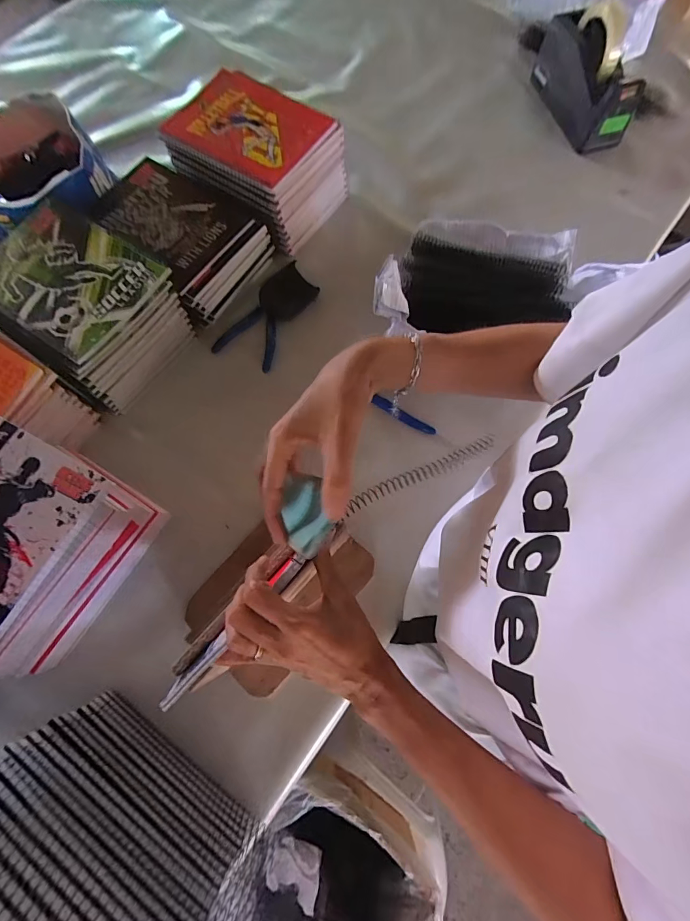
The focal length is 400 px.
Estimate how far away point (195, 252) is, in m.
0.533
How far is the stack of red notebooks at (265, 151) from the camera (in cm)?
60.2
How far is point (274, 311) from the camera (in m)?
0.564
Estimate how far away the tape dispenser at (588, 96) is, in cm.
66.5
